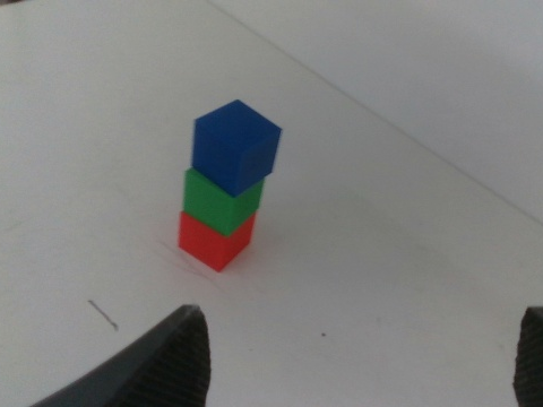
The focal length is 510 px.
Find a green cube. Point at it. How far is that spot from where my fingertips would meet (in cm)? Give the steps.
Where the fingertips would meet: pixel (366, 338), depth ~ 11.9 cm
Green cube: pixel (221, 209), depth ~ 43.9 cm
Ahead = object depth - fingertip depth = 43.9 - 11.9 = 32.0 cm
Right of the fingertips ~ -10.7 cm
Down from the fingertips ~ -2.5 cm
Straight-line distance = sqrt(ahead**2 + right**2 + down**2) = sqrt(32.0**2 + (-10.7)**2 + (-2.5)**2) = 33.8 cm
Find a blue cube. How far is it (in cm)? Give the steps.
Pixel: (236, 135)
Edges: (197, 120), (270, 172)
Apparent span = sqrt((270 - 197)**2 + (172 - 120)**2) = 90 px
True span ~ 7.5 cm
Depth = focal length * true span / apparent span = 510 * 7.5 / 90 = 42.5 cm
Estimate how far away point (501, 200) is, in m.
0.707
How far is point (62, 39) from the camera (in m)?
0.685
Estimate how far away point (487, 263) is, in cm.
61.6
